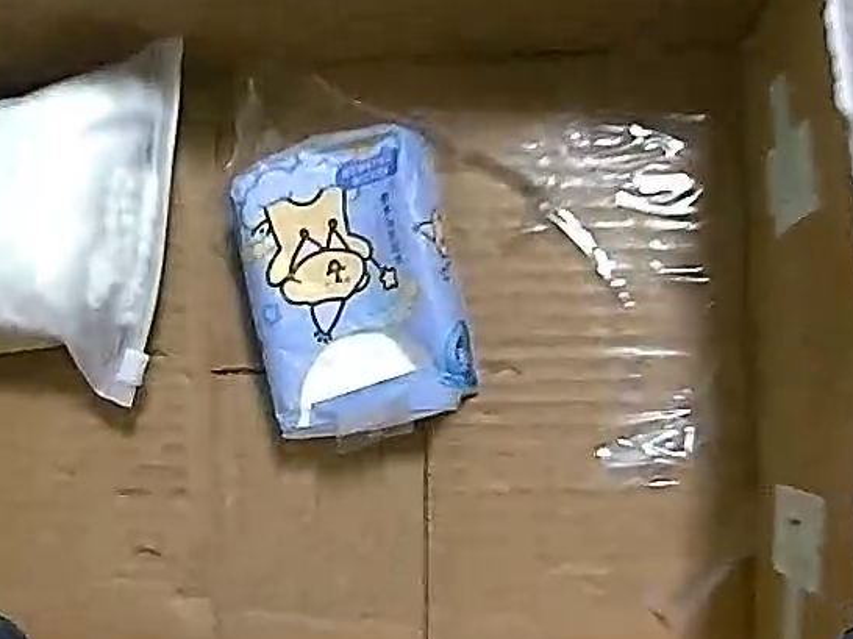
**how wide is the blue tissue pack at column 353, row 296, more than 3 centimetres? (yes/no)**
yes

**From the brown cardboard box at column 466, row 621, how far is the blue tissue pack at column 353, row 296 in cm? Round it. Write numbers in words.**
thirteen centimetres

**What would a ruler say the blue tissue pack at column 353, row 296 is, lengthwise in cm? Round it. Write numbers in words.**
ten centimetres

